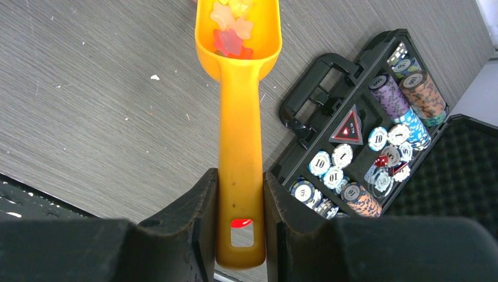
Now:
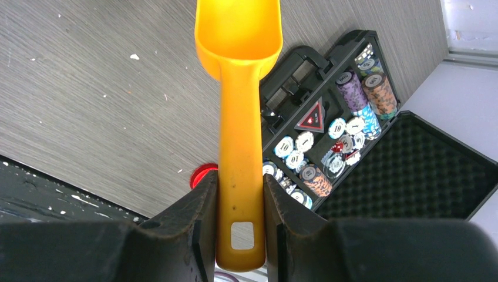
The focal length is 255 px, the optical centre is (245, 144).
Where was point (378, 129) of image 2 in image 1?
[427, 137]
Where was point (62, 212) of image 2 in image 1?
hidden
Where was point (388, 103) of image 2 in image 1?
[435, 103]
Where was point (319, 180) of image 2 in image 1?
[365, 199]
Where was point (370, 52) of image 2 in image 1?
[404, 51]
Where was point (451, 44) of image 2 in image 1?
[496, 41]
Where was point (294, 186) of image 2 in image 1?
[336, 209]
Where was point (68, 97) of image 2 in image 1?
[91, 122]
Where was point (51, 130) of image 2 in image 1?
[75, 157]
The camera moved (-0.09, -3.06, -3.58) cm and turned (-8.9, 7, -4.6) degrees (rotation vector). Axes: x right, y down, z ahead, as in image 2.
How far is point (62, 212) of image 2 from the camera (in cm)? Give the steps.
Same point in image 1: hidden, so can't triangulate
Estimated depth ~ 35.6 cm
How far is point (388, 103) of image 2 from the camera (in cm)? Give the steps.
Same point in image 1: (435, 103)
Lens distortion: small
Without the rotation = (435, 103) rotated by (8.9, -7, 4.6) degrees = (399, 80)
Parallax in y = 80 - 103 = -23 px
Pixels from centre = 80 - 144 = -64 px
Depth = (focal length * move down - pixels from centre * move ahead) / parallax = (255 * (-3.06) - (-64) * (-3.58)) / (-23) = (-780.3 - 229.12) / (-23) = -1009.42 / (-23) = 43.9 cm
